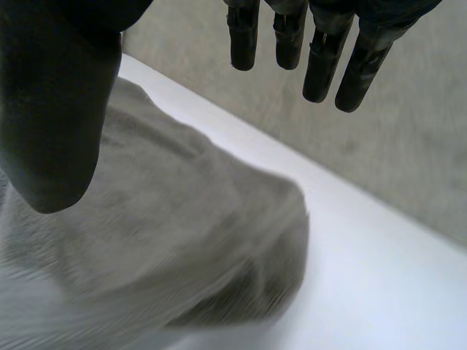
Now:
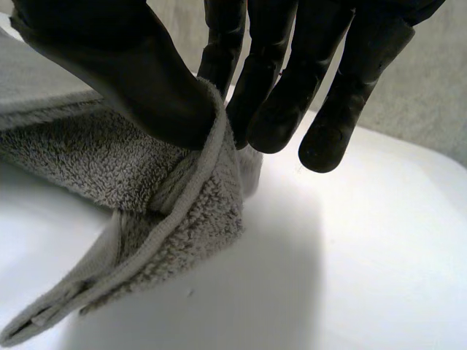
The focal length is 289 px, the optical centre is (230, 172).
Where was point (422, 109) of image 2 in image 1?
out of view
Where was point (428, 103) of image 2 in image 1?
out of view
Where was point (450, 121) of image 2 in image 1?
out of view
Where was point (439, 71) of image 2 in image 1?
out of view
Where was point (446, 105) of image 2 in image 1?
out of view
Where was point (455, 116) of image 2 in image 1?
out of view
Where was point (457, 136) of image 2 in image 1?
out of view
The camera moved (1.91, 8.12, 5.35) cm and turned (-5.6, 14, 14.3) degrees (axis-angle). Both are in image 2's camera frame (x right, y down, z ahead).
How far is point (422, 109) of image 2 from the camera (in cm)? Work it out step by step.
Same point in image 1: out of view, so can't triangulate
Depth ≈ 56.7 cm
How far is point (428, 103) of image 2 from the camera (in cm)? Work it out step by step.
Same point in image 1: out of view, so can't triangulate
Depth ≈ 56.0 cm
